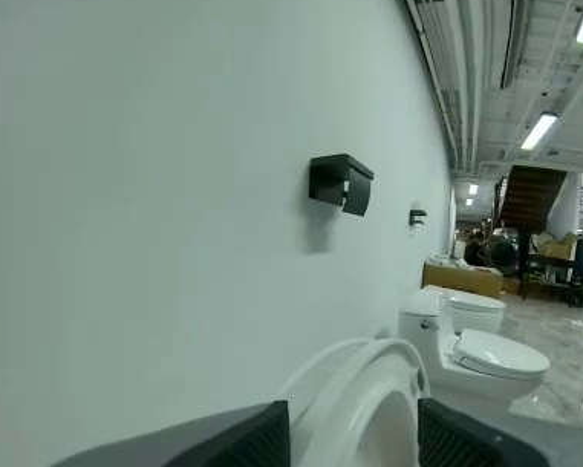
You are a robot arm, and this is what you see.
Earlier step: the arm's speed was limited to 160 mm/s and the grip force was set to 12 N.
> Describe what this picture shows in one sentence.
A gripper with black ridged fingers is close to a white toilet seat beside a pale wall, with white toilets and a cluttered indoor space further back.
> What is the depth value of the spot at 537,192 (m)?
2.93
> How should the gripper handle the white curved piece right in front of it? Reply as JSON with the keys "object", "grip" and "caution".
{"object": "white curved piece", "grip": "close gently on the rim", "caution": "move slowly and avoid knocking it against the wall"}
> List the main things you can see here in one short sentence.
There are white toilets, a white toilet seat near the gripper, black wall-mounted holders, cardboard boxes, a staircase and ceiling lights.
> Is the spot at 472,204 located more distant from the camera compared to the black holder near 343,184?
Yes
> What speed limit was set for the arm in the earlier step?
160 mm/s
